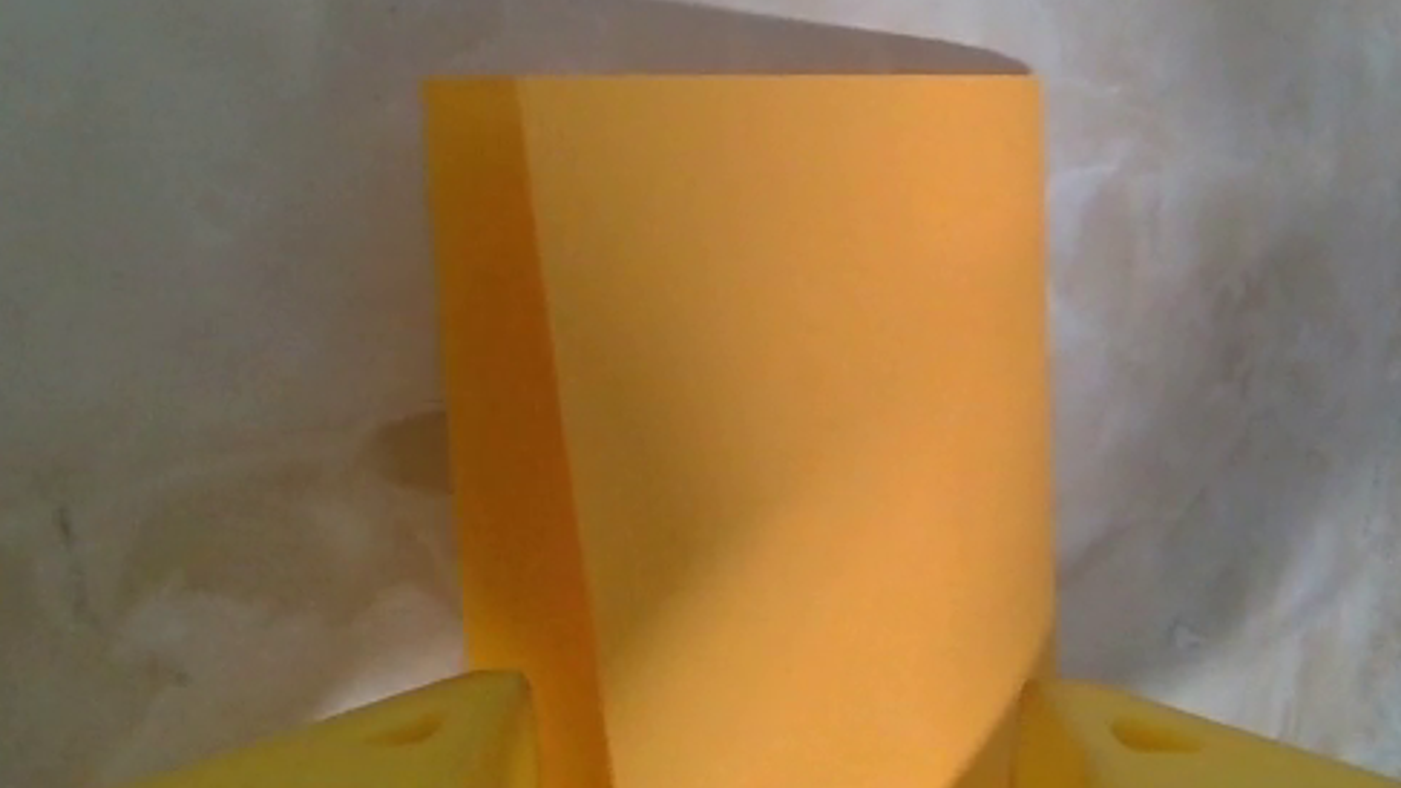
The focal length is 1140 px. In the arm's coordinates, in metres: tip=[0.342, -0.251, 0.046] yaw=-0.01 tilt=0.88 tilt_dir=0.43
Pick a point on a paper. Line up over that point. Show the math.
Paper: pixel (786, 487)
Where the gripper would land: (686, 693)
Error right in the image: about 0.016 m
Error up in the image: about 0.016 m
Image right, in the arm's axes = (cos(yaw), sin(yaw)) = (cos(-0.01), sin(-0.01)) = (1.000, -0.010)
Image up, in the arm's axes = (-sin(yaw), cos(yaw)) = (0.010, 1.000)
Move = error right * image right + error up * image up = 0.016 * (1.000, -0.010) + 0.016 * (0.010, 1.000) = (0.016, 0.016) m
Target = tip + move = (0.342, -0.251) + (0.016, 0.016) = (0.358, -0.235) m
Distance to move = sqrt(0.016^2 + 0.016^2) = 0.023 m
Lined up before the move (within 0.02 m)? 0.023 >= 0.02, so no
